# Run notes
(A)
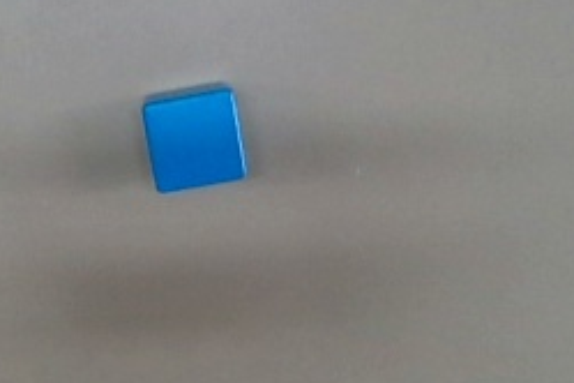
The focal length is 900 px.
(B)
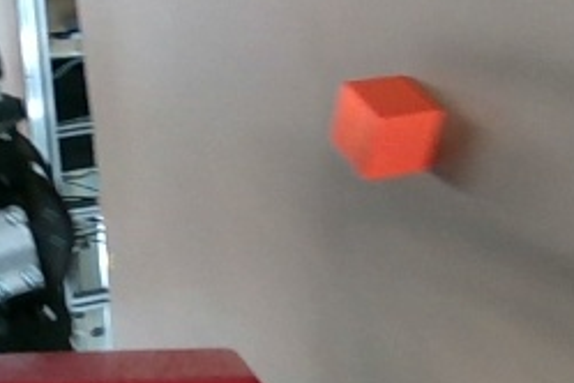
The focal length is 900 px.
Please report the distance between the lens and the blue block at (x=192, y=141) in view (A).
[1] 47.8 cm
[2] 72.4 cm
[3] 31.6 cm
1
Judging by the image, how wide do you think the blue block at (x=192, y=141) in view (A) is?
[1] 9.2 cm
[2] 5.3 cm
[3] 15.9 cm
2
